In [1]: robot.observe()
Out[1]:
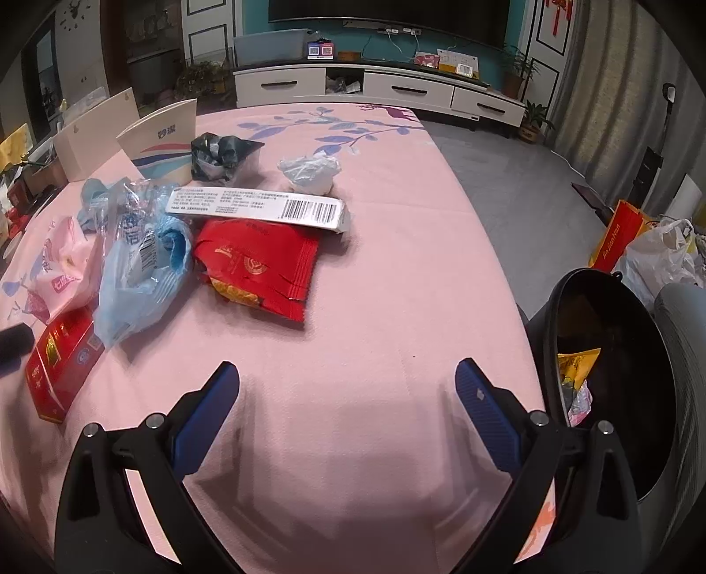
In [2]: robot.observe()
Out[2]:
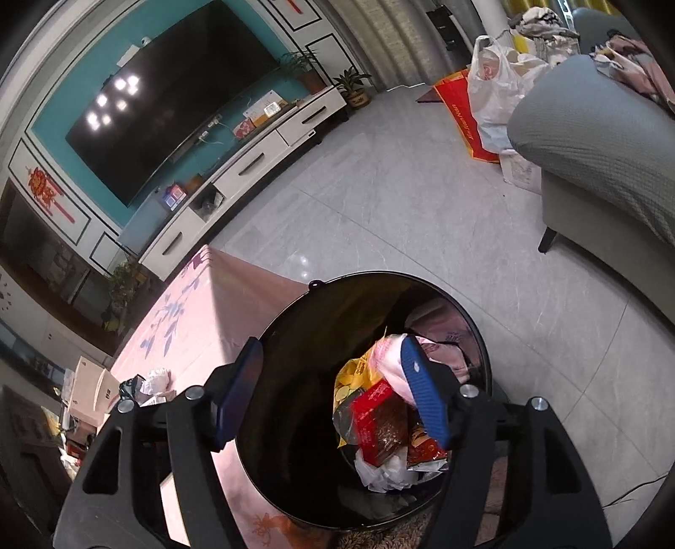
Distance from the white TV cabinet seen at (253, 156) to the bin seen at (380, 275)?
roughly 182.2cm
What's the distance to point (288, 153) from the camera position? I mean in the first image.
Point (288, 153) sits about 27.6cm away.
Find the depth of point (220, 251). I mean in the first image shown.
Roughly 13.2cm.
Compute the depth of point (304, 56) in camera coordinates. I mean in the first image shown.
I'd say 127.1cm.
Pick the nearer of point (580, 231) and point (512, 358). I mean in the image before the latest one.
It looks like point (512, 358) is nearer.
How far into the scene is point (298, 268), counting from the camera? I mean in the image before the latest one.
Looks like 15.0cm.
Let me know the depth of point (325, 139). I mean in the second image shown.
Roughly 185.6cm from the viewpoint.
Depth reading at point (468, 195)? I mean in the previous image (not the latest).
Approximately 101.8cm.
